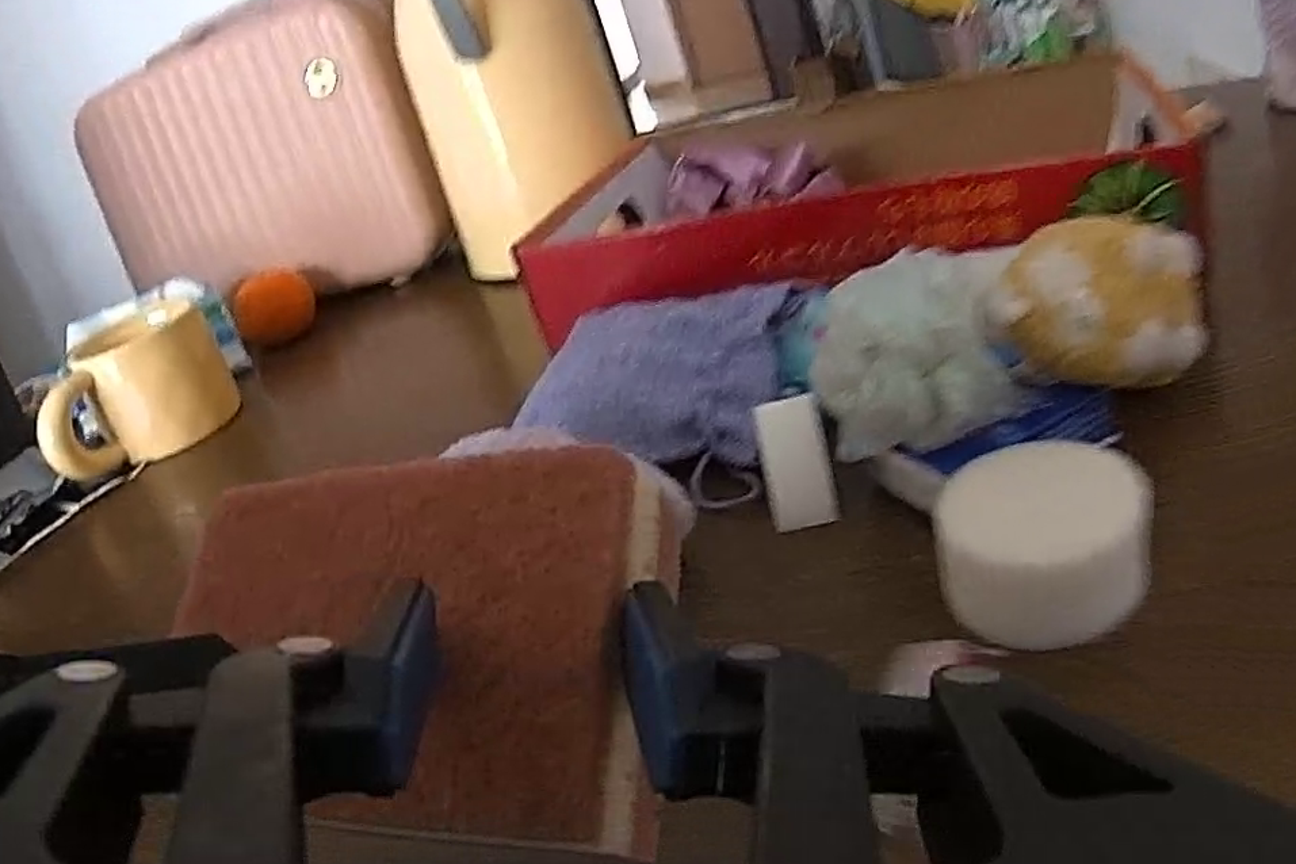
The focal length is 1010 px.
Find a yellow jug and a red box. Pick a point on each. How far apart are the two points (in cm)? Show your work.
Yellow jug: pixel (499, 37), depth ≈ 62.5 cm
Red box: pixel (935, 195), depth ≈ 39.0 cm
Difference across the image ≈ 23.6 cm
Depth difference = 62.5 − 39.0 = 23.5 cm
Total distance = √(difference across the image² + depth difference²) = √(23.6² + 23.5²) = 33.3 cm
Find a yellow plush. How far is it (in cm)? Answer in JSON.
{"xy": [1101, 299], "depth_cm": 26.6}
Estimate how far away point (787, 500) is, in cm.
32.3
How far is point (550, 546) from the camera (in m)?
0.14
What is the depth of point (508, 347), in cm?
57.6
